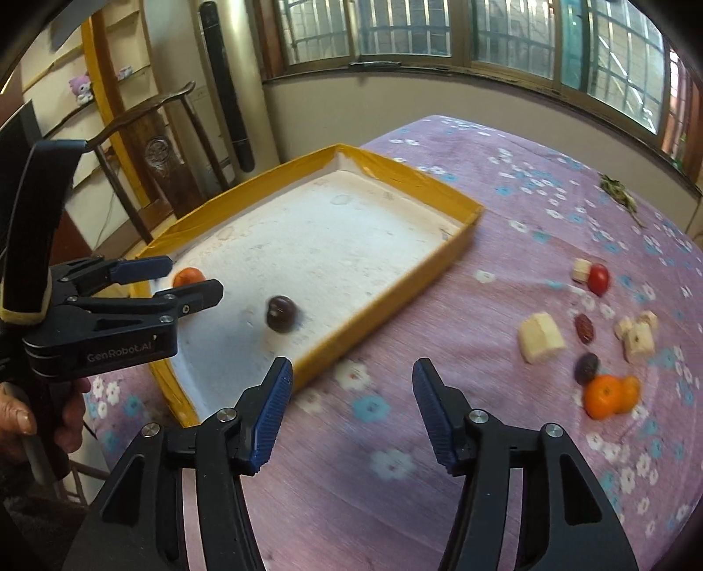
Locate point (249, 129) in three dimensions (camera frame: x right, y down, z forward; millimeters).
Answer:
(-655, -1073, 1447)

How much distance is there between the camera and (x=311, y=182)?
34.6cm

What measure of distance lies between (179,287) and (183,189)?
824 millimetres

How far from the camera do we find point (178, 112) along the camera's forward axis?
117.6 centimetres

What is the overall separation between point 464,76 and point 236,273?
1.289m

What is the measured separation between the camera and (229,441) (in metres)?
0.067

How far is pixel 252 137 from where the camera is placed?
1.498m

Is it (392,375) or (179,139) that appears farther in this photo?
(179,139)

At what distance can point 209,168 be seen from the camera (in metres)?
1.658

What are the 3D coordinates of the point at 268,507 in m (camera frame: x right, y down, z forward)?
(-0.051, 0.135, 0.125)

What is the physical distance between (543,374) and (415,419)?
108 millimetres

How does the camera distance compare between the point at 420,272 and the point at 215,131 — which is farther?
the point at 215,131

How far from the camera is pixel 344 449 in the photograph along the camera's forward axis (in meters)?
0.150

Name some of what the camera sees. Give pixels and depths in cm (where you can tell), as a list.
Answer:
- red tomato (599, 280)
- flowered purple tablecloth (505, 197): 31.2 cm
- dark fruit (281, 313): 19.8 cm
- tray (387, 307): 19.0 cm

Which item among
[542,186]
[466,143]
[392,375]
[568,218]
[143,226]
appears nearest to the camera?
[392,375]

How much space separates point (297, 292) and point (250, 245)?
9.0 cm

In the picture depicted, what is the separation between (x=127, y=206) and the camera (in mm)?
572

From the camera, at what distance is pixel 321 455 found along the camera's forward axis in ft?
0.488
